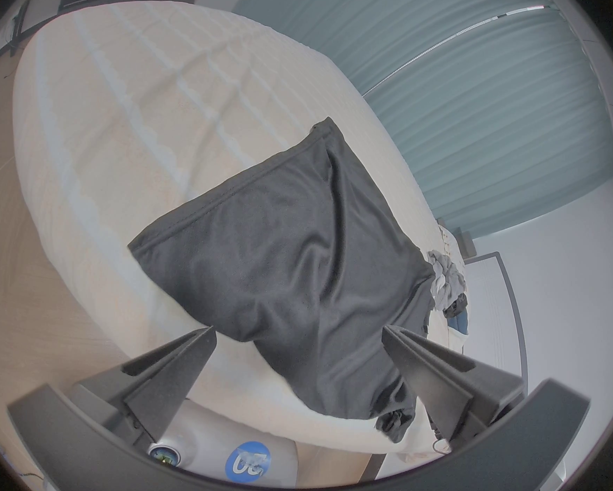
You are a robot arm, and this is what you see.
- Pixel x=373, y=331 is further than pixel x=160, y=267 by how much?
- 5.7 inches.
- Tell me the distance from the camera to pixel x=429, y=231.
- 33.8 inches.
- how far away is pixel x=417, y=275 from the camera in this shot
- 17.7 inches.
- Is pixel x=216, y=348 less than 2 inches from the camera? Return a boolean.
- False
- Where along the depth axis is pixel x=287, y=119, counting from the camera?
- 9.6 inches.
